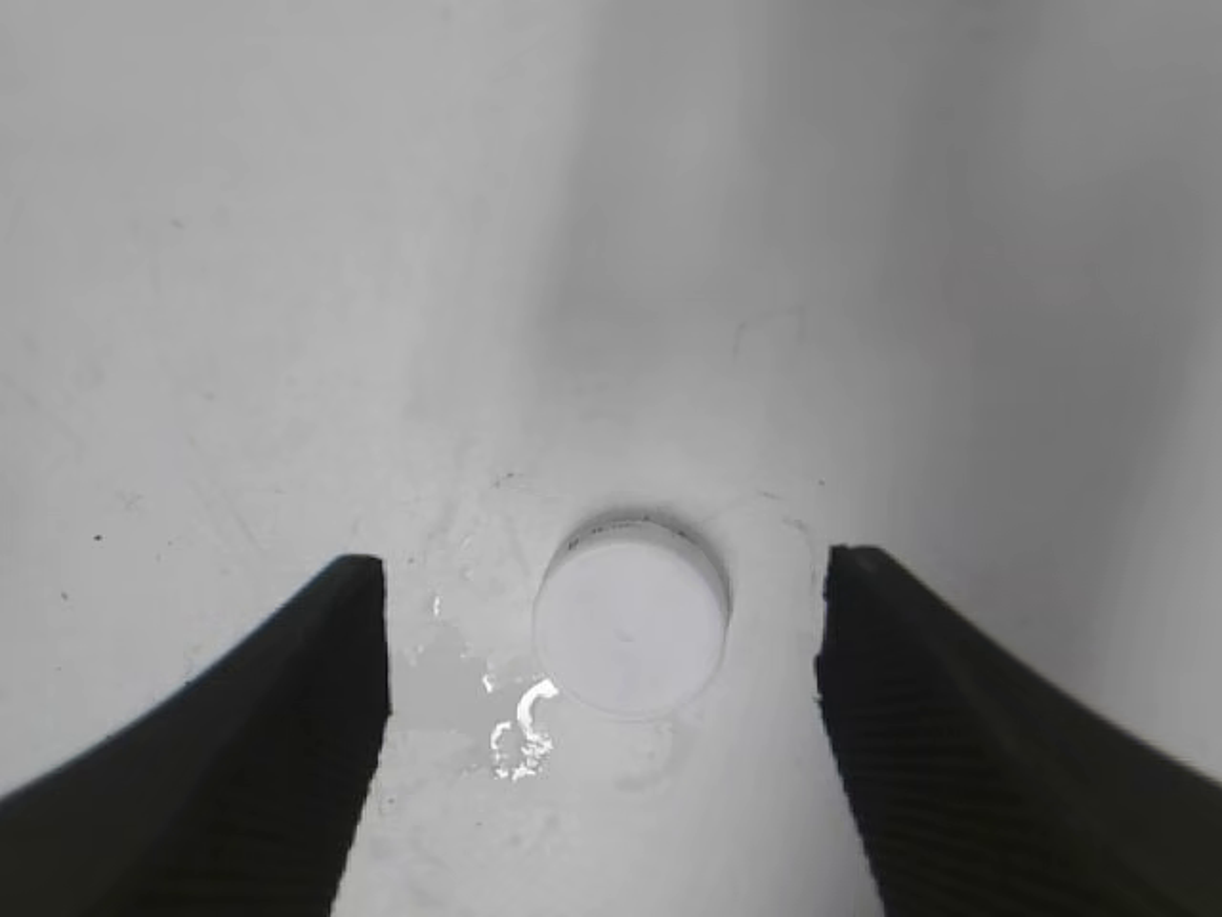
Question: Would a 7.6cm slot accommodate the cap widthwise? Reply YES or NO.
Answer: YES

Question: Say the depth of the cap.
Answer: 17.9cm

